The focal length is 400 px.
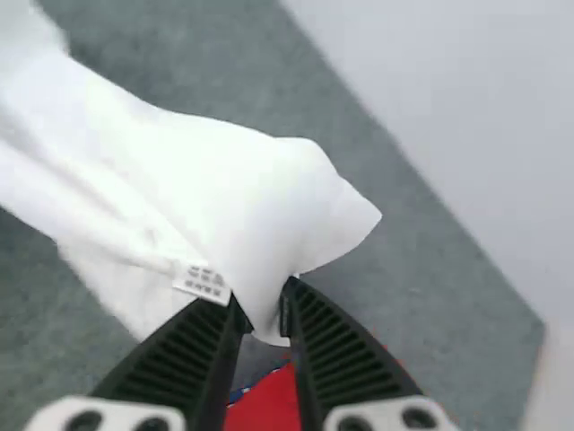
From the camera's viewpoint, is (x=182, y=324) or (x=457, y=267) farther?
(x=457, y=267)

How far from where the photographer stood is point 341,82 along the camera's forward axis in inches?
19.13

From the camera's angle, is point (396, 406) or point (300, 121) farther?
point (300, 121)

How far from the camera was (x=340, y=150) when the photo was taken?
46.8 centimetres

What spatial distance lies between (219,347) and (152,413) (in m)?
0.027

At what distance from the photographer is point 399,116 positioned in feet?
1.614

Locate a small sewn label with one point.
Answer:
(203, 281)

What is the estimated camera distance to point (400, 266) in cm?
48.0

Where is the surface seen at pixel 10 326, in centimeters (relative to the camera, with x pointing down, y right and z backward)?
(7.7, -20.0, -28.3)

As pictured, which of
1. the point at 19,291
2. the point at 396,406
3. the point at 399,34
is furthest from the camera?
the point at 399,34

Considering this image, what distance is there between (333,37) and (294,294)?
1.338 feet

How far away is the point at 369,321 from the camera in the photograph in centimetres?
44.1

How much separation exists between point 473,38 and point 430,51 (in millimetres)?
44

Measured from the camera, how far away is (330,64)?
0.482 m

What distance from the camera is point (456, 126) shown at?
458mm

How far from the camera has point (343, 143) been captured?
47.1 centimetres

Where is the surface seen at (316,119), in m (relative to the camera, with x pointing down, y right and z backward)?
(-0.109, 0.023, -0.457)

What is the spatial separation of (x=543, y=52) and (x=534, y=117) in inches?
2.70
